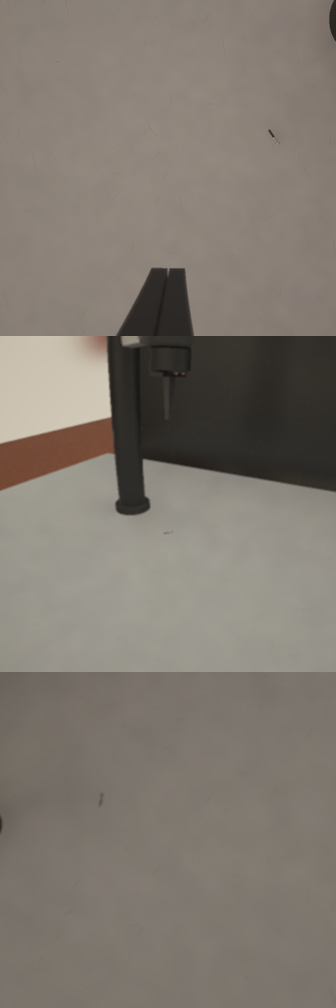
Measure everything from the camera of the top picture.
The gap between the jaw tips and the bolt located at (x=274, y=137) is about 27.7 cm.
